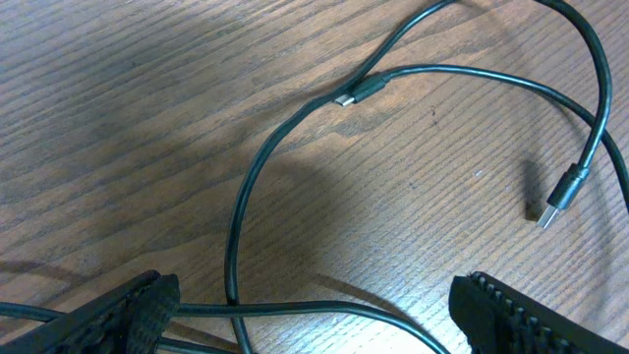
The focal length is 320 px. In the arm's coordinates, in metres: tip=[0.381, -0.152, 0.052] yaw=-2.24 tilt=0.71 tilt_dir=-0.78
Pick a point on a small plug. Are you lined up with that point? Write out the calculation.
Small plug: at (568, 186)
Spot straight below the gripper: (302, 278)
Offset right in the image ≈ 0.131 m
Offset up in the image ≈ 0.045 m
Image right, in the arm's axes = (cos(yaw), sin(yaw)) = (cos(-2.24), sin(-2.24)) = (-0.620, -0.784)
Image up, in the arm's axes = (-sin(yaw), cos(yaw)) = (0.784, -0.620)
Move = offset right * image right + offset up * image up = 0.131 * (-0.620, -0.784) + 0.045 * (0.784, -0.620) = (-0.046, -0.131) m
Goal = tip + move = (0.381, -0.152) + (-0.046, -0.131) = (0.335, -0.283) m
Distance to move = sqrt((-0.046)^2 + (-0.131)^2) = 0.139 m
Lined up (within 0.02 m)? 0.139 >= 0.02, so no
